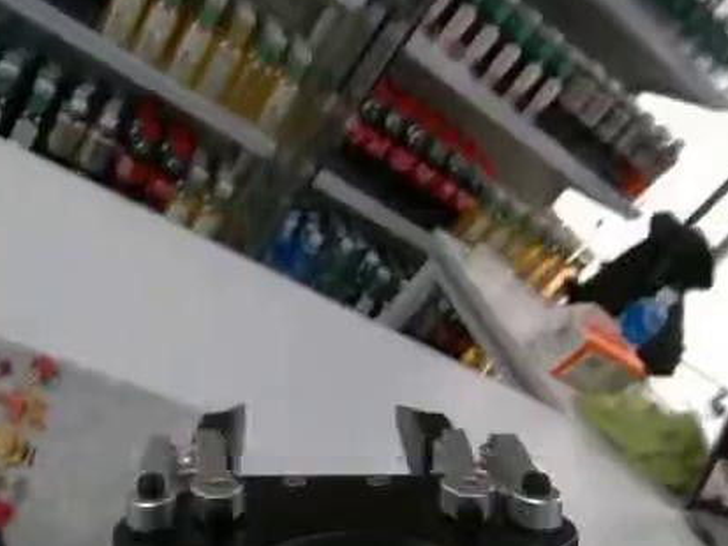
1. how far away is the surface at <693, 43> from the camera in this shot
The surface at <693, 43> sits about 61.1 inches away.
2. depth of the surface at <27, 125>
Close to 44.3 inches.
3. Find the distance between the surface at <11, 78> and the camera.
It's about 42.4 inches away.
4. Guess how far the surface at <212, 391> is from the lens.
The surface at <212, 391> sits about 15.0 inches away.
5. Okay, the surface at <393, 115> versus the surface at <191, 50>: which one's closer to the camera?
Pretty sure it's the surface at <191, 50>.
